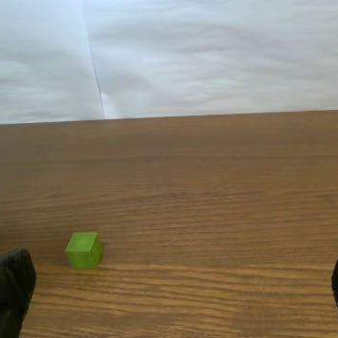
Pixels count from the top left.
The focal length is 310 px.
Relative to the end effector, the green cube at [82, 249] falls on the left.
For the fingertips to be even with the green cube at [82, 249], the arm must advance 13.9 cm.
